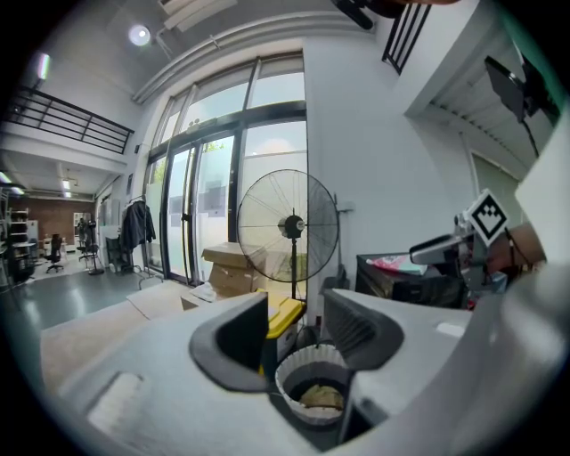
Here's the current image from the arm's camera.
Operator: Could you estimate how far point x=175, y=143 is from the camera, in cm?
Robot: It's roughly 180.6 centimetres from the lens.
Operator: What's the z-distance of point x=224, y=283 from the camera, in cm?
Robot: It's roughly 113.0 centimetres from the lens.
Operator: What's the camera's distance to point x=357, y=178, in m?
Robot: The camera is 1.137 metres from point x=357, y=178.
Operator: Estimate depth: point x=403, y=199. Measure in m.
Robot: 1.065 metres from the camera.
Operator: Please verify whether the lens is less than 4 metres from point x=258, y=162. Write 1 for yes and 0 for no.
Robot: 1
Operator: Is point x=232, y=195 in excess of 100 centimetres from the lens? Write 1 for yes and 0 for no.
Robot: 1
